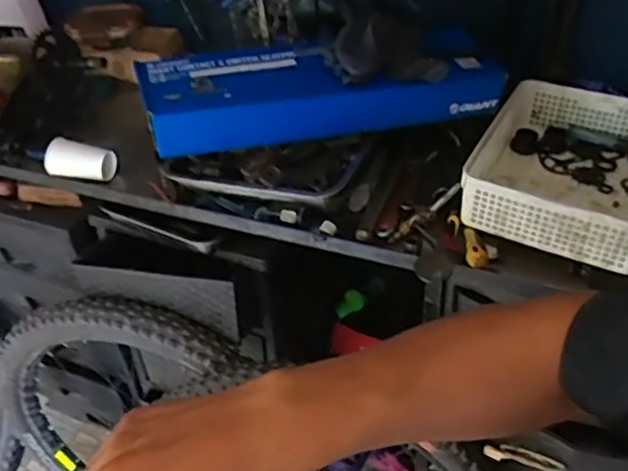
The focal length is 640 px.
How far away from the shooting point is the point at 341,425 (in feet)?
1.137

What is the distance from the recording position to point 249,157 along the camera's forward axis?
904 mm

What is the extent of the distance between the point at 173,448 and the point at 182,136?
58.2 cm

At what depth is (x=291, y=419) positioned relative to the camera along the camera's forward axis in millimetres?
340

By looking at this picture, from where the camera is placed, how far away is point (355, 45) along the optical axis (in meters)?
0.878

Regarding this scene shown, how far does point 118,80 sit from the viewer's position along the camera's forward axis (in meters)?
1.263

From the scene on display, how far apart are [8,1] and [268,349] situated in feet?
2.768

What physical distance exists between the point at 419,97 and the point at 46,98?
705mm

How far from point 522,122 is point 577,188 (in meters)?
0.171

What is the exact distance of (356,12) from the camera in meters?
1.063

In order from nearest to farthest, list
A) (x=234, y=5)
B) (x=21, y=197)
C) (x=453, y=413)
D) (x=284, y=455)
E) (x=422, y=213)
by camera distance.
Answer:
(x=284, y=455)
(x=453, y=413)
(x=422, y=213)
(x=234, y=5)
(x=21, y=197)

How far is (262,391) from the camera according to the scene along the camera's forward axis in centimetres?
34.4

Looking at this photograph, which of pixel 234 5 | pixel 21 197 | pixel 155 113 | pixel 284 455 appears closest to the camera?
pixel 284 455

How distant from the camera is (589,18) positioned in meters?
0.999

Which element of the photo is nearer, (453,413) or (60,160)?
(453,413)

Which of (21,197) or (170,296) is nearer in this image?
(170,296)

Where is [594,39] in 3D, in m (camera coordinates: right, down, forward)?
(0.449, -0.313, 1.025)

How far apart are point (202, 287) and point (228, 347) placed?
4.35 inches

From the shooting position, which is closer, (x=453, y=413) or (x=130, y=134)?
(x=453, y=413)

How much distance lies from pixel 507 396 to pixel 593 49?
843 mm

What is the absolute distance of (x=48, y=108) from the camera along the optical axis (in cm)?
119.2

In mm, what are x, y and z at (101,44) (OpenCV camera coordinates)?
(-406, -365, 1226)

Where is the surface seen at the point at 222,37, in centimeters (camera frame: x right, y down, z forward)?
(-17.6, -38.0, 122.8)
